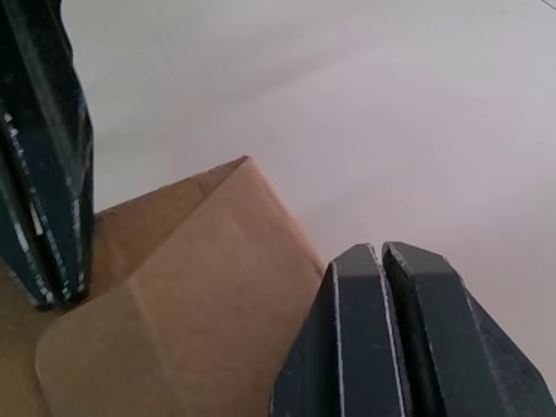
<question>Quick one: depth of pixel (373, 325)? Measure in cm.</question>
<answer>about 7.0 cm</answer>
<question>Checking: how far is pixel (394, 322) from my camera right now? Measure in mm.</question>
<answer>about 72 mm</answer>
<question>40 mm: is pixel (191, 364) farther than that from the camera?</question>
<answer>yep</answer>
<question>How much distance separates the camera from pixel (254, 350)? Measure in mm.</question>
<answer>about 94 mm</answer>
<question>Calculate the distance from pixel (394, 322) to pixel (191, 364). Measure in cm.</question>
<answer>about 3.7 cm</answer>
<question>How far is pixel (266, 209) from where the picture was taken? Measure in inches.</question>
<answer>about 4.6 in</answer>
